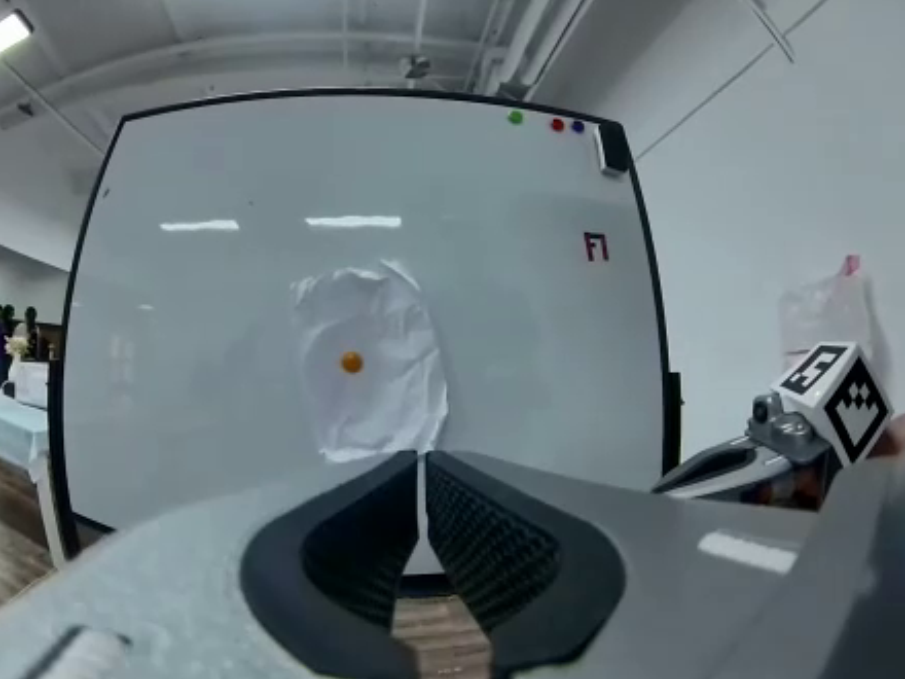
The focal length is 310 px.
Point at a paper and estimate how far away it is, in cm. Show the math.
Location: (365, 334)
Edges: (303, 376), (436, 349)
Span in the image = √((436 − 303)² + (376 − 349)²) = 136 px
True span ≈ 20.8 cm
Depth = focal length × true span / span in the image = 310 × 20.8 / 136 = 47.4 cm
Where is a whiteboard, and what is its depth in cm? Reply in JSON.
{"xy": [182, 381], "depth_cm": 43.3}
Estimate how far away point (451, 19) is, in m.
1.818
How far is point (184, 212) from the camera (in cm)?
48.7
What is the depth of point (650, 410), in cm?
49.8
